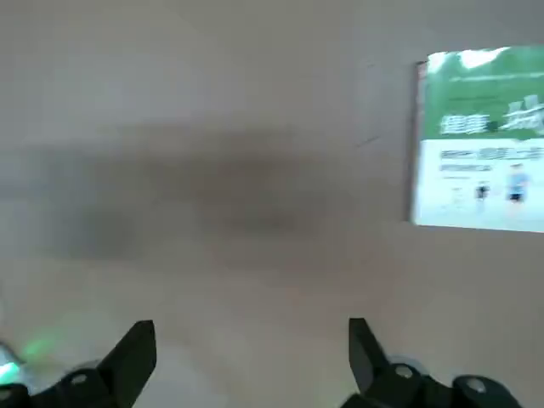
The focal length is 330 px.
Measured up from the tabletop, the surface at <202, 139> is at zero millimetres.
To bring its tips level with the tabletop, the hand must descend four hundred eighteen millimetres.
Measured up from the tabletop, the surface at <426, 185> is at thirty-nine millimetres.
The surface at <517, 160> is forty-two millimetres above the tabletop.
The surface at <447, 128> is forty-two millimetres above the tabletop.
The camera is five hundred forty-seven millimetres above the tabletop.
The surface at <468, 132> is forty-two millimetres above the tabletop.
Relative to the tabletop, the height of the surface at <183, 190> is zero millimetres.
